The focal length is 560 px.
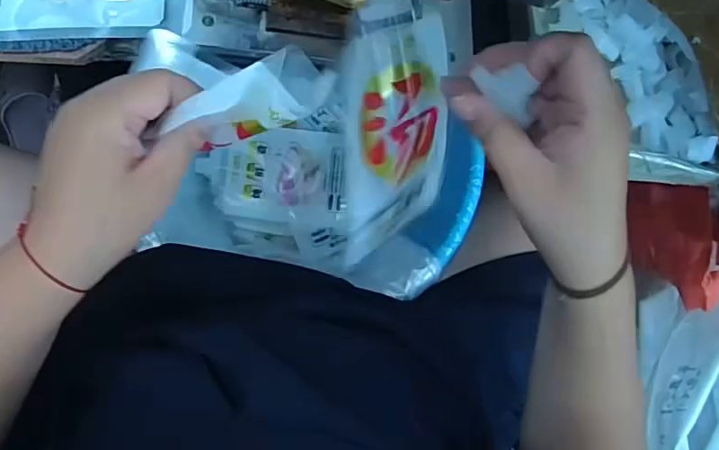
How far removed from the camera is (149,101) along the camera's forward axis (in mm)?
265

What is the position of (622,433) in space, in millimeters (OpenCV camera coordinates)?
(191, 142, 339)

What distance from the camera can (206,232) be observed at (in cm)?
59.8

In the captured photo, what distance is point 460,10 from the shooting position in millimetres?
417

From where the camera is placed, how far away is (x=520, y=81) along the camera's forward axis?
0.282 meters

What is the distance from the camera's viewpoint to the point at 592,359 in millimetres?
314

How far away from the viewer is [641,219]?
0.769 metres

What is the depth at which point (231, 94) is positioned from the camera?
0.892ft

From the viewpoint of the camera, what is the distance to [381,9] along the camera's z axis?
0.332 m

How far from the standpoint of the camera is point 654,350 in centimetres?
84.6

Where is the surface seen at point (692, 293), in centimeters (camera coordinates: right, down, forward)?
(47.9, 9.8, 68.2)
